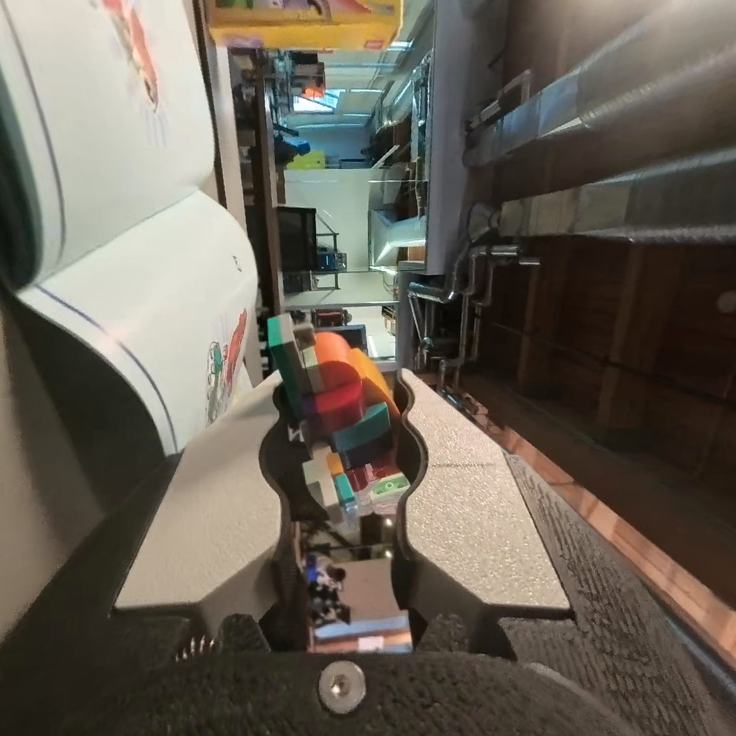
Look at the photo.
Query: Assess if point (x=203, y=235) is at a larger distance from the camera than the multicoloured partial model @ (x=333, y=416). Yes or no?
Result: Yes.
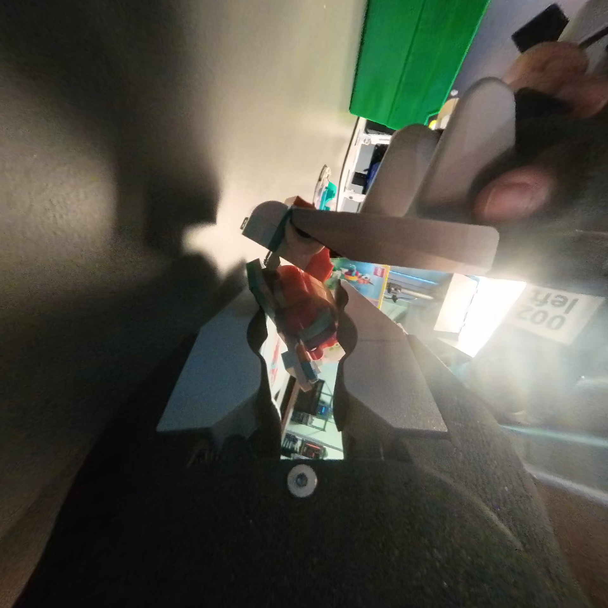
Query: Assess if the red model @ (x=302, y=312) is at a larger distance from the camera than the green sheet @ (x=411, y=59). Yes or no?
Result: No.
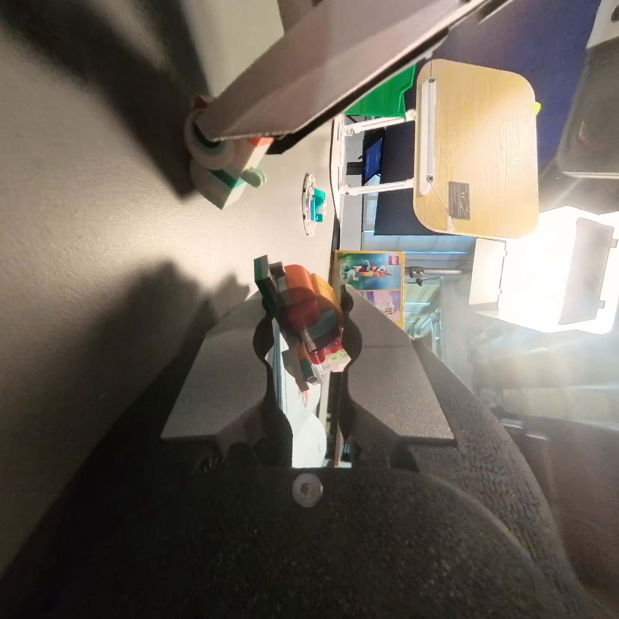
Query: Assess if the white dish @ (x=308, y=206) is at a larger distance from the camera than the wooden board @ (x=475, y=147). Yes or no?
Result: No.
